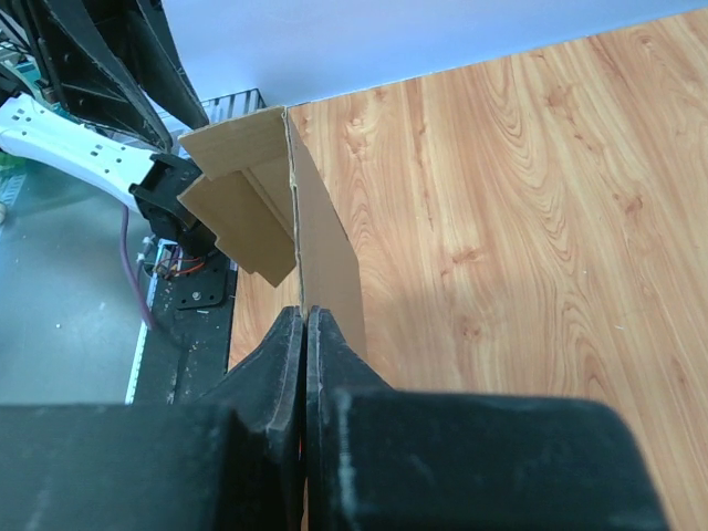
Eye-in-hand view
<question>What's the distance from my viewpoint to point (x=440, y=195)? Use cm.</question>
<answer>60.4</answer>
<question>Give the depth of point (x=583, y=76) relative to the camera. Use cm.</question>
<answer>64.9</answer>
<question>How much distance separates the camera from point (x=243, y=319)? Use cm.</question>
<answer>57.4</answer>
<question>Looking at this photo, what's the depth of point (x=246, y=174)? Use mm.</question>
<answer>180</answer>
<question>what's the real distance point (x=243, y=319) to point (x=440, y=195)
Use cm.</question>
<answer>28.8</answer>
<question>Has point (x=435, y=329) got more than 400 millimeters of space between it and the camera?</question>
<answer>Yes.</answer>
